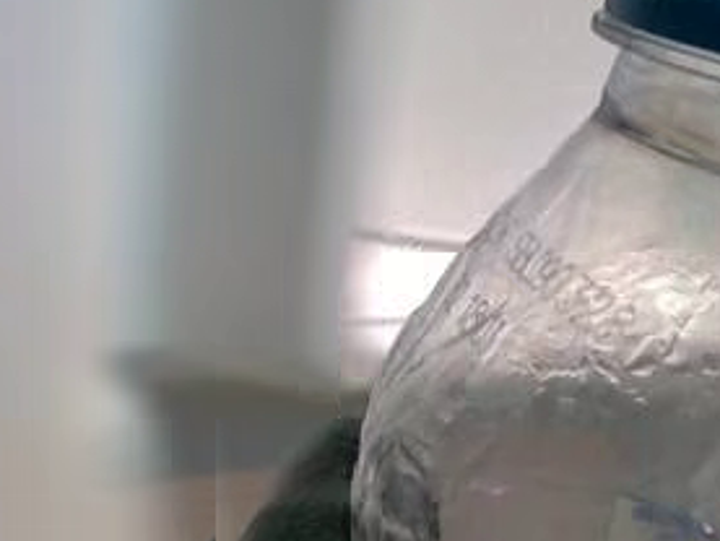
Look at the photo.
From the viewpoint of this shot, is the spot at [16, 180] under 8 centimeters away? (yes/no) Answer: no
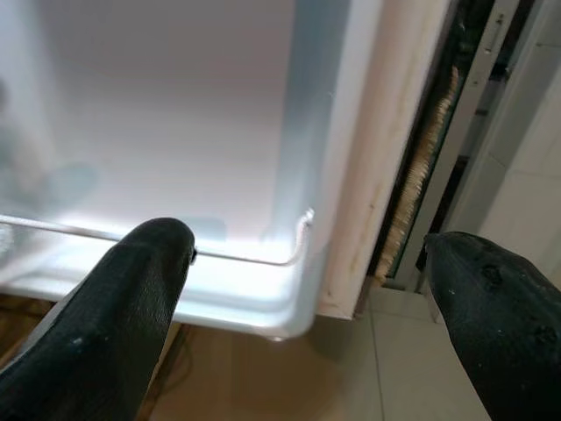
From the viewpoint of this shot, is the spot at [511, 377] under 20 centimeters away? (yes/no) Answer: yes
